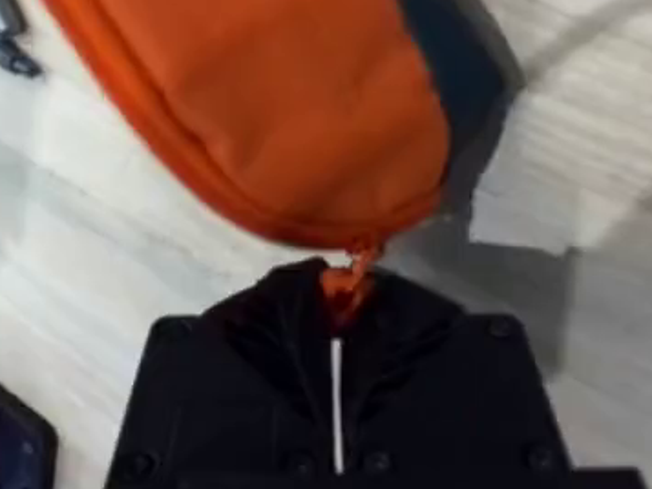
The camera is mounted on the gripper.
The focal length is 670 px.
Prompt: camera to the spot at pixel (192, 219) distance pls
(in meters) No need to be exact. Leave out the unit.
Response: 0.28

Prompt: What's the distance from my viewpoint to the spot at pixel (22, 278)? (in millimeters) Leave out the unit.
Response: 356

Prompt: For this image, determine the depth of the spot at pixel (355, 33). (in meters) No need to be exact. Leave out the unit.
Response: 0.16

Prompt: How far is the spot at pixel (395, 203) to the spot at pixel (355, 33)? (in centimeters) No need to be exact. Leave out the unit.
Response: 5

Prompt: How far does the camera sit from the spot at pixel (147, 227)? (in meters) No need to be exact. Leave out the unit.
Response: 0.30

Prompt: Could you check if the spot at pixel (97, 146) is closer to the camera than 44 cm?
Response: Yes

